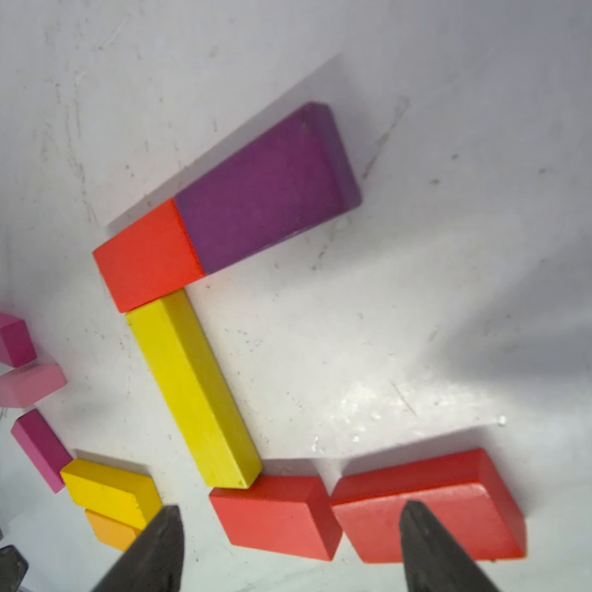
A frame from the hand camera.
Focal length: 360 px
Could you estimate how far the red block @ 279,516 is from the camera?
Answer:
The red block @ 279,516 appears at a camera distance of 16 cm.
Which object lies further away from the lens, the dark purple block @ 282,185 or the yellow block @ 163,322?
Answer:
In terms of distance to the camera, between the dark purple block @ 282,185 and the yellow block @ 163,322 the larger belongs to the yellow block.
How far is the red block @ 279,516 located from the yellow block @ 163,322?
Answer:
The straight-line distance between the red block @ 279,516 and the yellow block @ 163,322 is 9 cm.
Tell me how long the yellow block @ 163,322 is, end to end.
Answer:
Based on the photo, the length of the yellow block @ 163,322 is estimated at 9 cm.
